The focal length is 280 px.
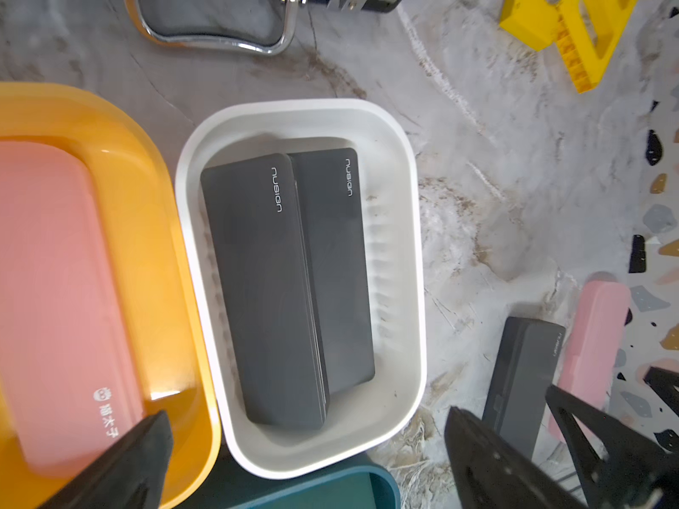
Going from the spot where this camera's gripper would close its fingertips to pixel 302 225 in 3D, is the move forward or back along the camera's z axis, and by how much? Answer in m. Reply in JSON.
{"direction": "forward", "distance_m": 0.104}

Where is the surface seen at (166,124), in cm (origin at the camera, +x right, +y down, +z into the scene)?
(-12.9, -9.0, 20.1)

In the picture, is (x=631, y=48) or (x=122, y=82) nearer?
(x=122, y=82)

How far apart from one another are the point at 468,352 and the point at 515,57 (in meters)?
0.303

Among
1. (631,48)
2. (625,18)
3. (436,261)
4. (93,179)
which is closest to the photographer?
(93,179)

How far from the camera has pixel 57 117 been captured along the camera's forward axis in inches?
5.61

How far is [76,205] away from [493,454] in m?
0.239

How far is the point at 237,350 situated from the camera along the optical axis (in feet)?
0.706

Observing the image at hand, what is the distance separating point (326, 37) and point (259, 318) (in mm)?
222

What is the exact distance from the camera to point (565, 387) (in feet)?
1.385

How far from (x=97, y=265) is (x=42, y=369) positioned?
0.245 feet

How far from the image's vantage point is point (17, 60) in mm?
164

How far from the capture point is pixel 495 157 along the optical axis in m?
0.332

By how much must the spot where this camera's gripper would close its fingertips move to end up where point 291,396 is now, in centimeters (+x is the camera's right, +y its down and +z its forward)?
(-2.7, 4.9, 12.2)

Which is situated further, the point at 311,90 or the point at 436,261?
the point at 436,261

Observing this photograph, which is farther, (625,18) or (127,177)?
(625,18)

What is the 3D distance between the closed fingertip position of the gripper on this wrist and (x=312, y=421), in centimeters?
14.1

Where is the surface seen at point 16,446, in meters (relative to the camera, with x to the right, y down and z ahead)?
(-0.228, 0.127, 0.172)

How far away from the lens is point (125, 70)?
7.39 inches

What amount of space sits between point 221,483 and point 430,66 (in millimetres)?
388

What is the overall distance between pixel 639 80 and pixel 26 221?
0.640 meters

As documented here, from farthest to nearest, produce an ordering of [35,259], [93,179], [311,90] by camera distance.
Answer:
[311,90], [93,179], [35,259]

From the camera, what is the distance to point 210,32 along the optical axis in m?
0.206

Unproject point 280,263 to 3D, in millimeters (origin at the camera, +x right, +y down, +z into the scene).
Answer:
(-42, 6, 195)

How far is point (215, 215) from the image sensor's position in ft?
0.644

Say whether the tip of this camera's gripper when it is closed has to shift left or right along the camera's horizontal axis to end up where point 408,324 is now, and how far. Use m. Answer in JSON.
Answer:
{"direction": "right", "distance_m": 0.067}

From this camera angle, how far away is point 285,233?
19.1 cm
